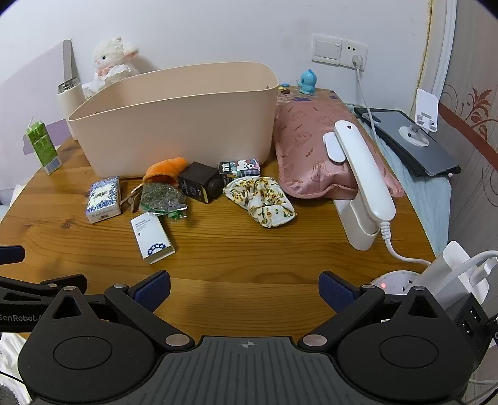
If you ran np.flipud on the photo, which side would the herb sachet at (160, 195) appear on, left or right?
left
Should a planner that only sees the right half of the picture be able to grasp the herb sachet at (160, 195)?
no
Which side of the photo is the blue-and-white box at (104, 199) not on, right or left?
right
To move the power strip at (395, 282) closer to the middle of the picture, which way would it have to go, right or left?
left
